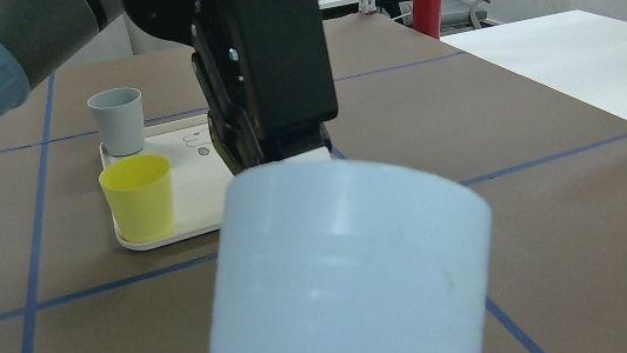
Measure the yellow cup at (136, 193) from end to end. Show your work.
Physical size ≈ 9.8 cm
Endpoints: (133, 156), (140, 243)
Size in pixels = √((140 − 133)² + (243 − 156)²) = 87 px
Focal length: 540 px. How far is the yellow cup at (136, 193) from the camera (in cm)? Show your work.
Depth = focal length × physical size ÷ size in pixels = 540 × 9.8 ÷ 87 = 60.8 cm
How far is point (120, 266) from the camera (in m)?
0.582
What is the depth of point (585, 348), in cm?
43.4
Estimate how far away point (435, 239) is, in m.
0.101
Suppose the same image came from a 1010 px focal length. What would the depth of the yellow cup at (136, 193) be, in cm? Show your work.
Depth = focal length × physical size ÷ size in pixels = 1010 × 9.8 ÷ 87 = 113.8 cm
